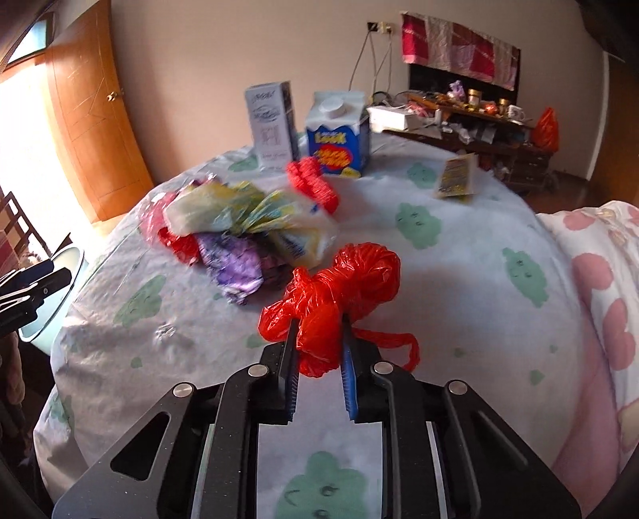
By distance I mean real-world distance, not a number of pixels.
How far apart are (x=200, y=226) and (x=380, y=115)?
1264 millimetres

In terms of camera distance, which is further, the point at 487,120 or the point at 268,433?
the point at 487,120

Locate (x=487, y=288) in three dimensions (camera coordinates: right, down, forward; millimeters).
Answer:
(136, 21, 162)

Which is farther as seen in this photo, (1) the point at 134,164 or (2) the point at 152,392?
(1) the point at 134,164

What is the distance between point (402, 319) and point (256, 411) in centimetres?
12.3

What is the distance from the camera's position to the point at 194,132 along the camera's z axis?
1.438 meters

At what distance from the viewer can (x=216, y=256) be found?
17.6cm

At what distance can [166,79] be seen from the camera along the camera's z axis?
1097 millimetres

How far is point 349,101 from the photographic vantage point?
0.261 m

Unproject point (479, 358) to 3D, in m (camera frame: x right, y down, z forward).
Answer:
(0.105, 0.063, 0.125)

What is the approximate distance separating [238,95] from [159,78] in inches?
24.57

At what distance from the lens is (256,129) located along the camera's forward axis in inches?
11.88

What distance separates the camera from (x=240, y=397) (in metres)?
0.062

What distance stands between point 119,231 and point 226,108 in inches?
59.27

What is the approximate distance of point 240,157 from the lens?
1.274 feet

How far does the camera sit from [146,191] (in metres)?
1.573

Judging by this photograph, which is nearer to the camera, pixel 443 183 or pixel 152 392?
pixel 152 392
